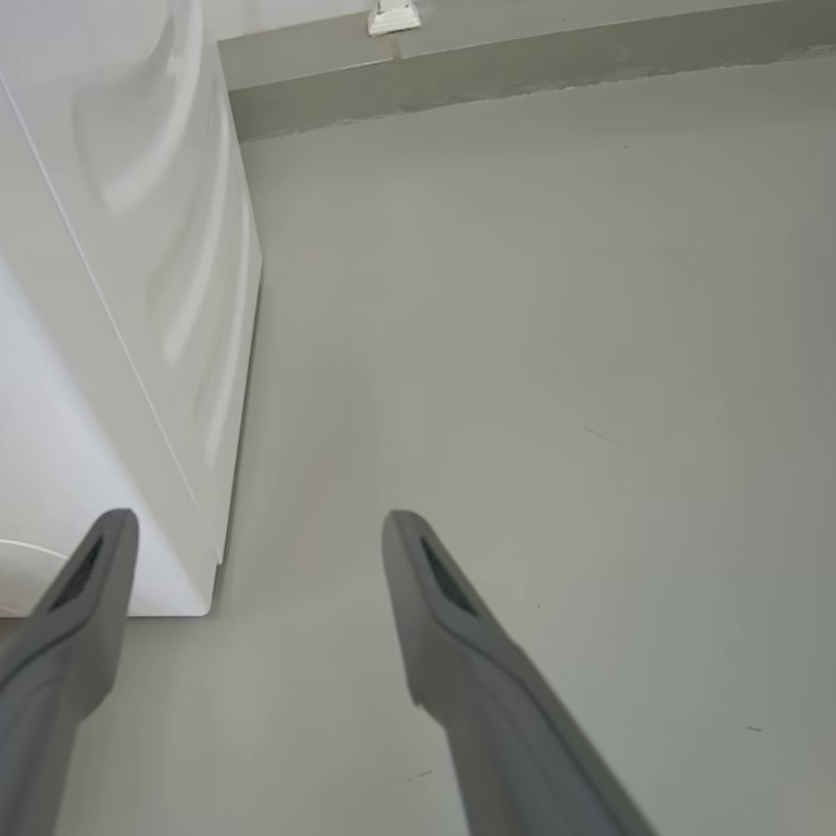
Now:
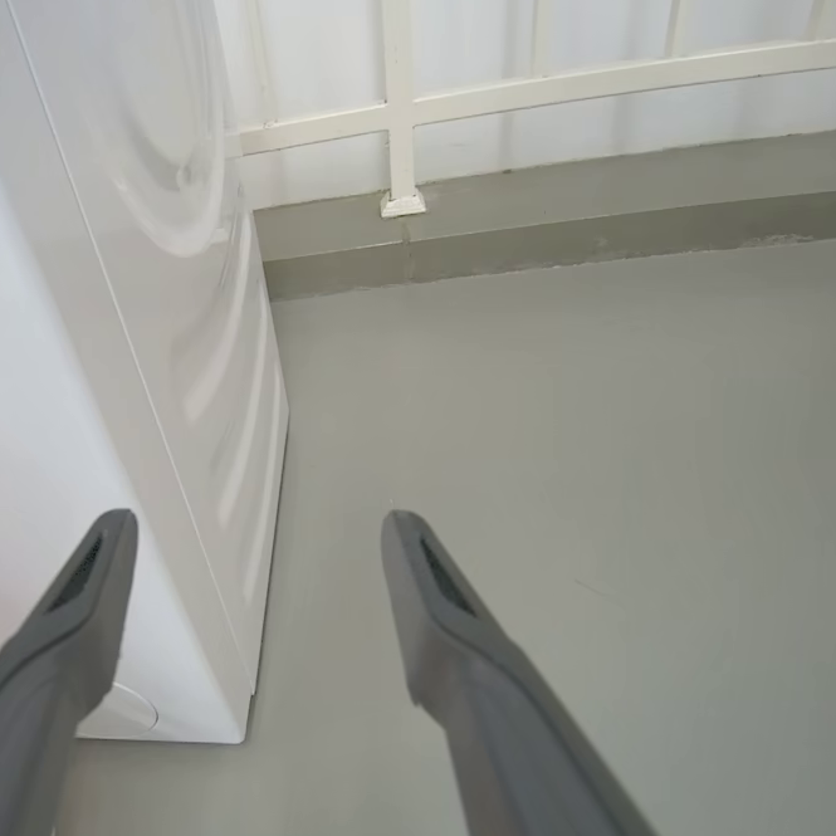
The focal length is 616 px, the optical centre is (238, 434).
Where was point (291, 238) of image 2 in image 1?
[262, 64]
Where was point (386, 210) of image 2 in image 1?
[374, 26]
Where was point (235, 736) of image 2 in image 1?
[200, 608]
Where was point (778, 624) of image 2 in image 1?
[816, 466]
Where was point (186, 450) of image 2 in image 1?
[111, 259]
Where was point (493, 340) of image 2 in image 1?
[495, 171]
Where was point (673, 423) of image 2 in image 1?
[700, 253]
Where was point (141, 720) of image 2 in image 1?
hidden
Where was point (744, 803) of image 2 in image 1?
[774, 660]
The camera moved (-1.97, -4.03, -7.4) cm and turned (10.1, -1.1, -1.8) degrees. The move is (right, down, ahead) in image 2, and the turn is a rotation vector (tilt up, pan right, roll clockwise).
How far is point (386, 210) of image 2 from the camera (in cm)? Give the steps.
In image 1: (374, 26)
Lens distortion: too large to triangulate
Depth by eye ≈ 96.8 cm
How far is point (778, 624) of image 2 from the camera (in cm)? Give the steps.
In image 1: (816, 466)
Lens distortion: too large to triangulate
Depth by eye ≈ 44.4 cm
